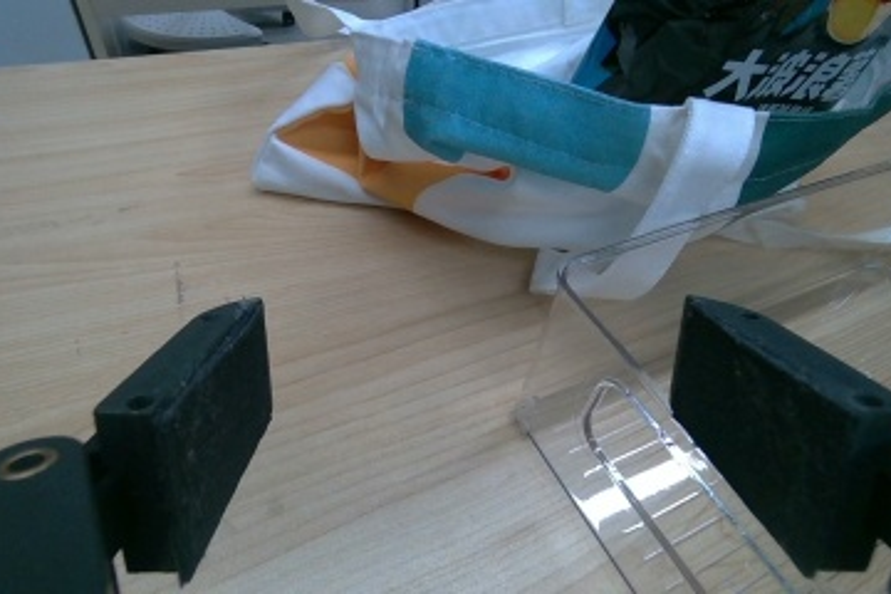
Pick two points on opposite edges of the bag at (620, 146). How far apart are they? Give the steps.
Real size ≈ 27.2 cm
Endpoints: (263, 146), (842, 146)
Size in the image = 842 - 263 = 579 px
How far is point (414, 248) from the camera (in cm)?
29.0
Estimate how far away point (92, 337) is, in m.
0.233
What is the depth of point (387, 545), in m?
0.181
